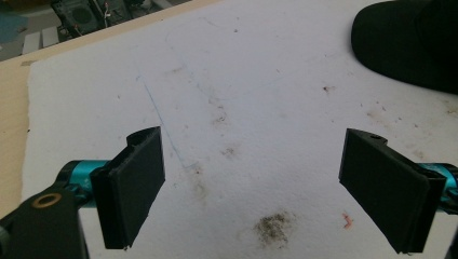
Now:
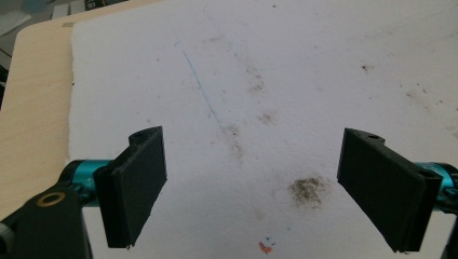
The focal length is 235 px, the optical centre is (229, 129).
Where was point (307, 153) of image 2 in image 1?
[272, 187]
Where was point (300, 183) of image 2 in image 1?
[266, 222]
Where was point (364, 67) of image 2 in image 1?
[325, 88]
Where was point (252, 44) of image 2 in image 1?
[214, 73]
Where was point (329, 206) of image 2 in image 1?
[296, 244]
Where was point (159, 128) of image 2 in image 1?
on the gripper
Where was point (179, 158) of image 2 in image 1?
hidden
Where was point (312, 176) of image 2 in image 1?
[278, 212]
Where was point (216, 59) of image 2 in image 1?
[178, 92]
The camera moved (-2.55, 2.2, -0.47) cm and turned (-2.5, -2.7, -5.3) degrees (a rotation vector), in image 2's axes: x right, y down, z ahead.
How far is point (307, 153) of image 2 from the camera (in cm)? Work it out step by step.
In image 1: (272, 187)
Lens distortion: small
Without the rotation = (272, 187) rotated by (2.5, 2.7, 5.3) degrees = (278, 181)
Parallax in x = 278 - 307 = -29 px
Pixels from centre = 278 - 229 = 49 px
Depth = (focal length · move right - pixels from centre · move ahead) / parallax = (235 · (-2.55) - 49 · (-0.47)) / (-29) = (-599.25 - (-23.03)) / (-29) = -576.22 / (-29) = 19.9 cm
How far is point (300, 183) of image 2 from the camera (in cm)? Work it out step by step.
In image 1: (266, 222)
Lens distortion: small
Without the rotation = (266, 222) rotated by (2.5, 2.7, 5.3) degrees = (268, 214)
Parallax in x = 268 - 300 = -32 px
Pixels from centre = 268 - 229 = 39 px
Depth = (focal length · move right - pixels from centre · move ahead) / parallax = (235 · (-2.55) - 39 · (-0.47)) / (-32) = (-599.25 - (-18.33)) / (-32) = -580.92 / (-32) = 18.2 cm
